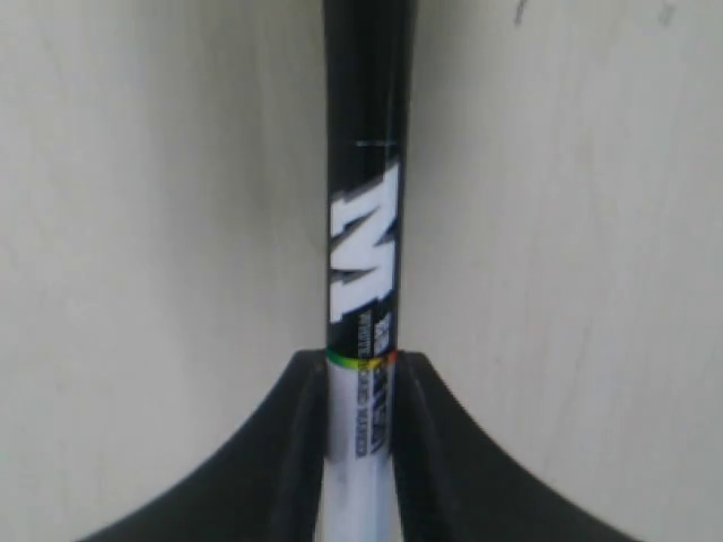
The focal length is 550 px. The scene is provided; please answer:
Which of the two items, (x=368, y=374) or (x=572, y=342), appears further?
(x=572, y=342)

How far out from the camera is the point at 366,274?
0.096 meters

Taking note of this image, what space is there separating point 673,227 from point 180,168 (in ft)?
0.394

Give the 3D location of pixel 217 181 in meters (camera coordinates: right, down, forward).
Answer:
(-0.032, -0.015, 0.126)

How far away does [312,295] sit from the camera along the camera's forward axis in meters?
0.137

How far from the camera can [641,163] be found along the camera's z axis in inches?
5.28

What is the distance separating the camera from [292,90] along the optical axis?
0.399 feet

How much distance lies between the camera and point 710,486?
6.62 inches

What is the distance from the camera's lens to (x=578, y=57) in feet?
0.410

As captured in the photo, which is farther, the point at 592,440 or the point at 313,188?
the point at 592,440

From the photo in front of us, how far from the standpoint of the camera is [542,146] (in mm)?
131

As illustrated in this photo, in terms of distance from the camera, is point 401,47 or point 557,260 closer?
point 401,47

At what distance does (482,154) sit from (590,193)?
29 mm

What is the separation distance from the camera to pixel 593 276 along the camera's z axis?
142 millimetres

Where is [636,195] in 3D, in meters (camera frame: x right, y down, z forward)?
(0.068, -0.012, 0.137)

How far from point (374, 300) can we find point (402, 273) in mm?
41
